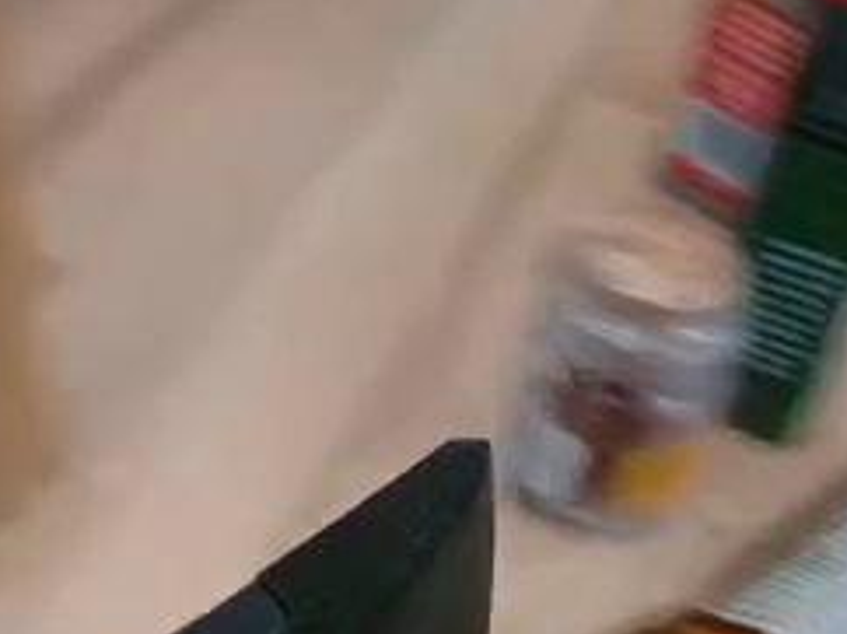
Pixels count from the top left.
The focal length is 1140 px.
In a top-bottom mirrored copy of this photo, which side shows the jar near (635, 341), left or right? right
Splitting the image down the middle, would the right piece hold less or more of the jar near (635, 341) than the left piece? more
